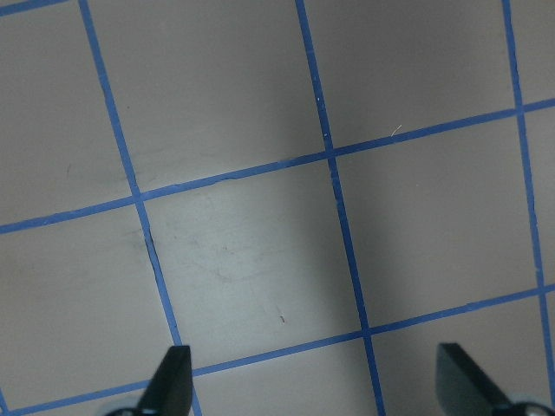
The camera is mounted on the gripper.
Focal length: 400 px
Query: Can you tell how far point column 309, row 302 is from the camera?
Result: 20.4 inches
Query: What's the distance to point column 85, row 140 from the camera position?
Result: 18.7 inches
Query: Kindly provide the distance between point column 75, row 314 and point column 468, row 41.
Result: 23.2 inches
Query: distance point column 85, row 140 and point column 416, row 131
Result: 15.7 inches
